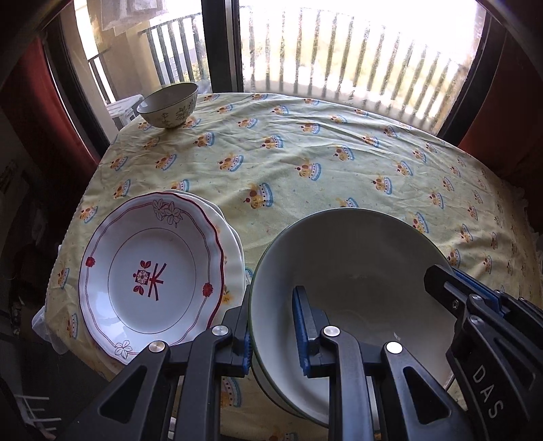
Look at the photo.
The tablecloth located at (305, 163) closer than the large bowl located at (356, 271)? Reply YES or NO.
NO
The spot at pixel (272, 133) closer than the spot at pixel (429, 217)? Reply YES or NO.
NO
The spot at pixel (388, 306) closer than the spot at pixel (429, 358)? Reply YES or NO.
NO
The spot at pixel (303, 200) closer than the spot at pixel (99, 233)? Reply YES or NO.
NO
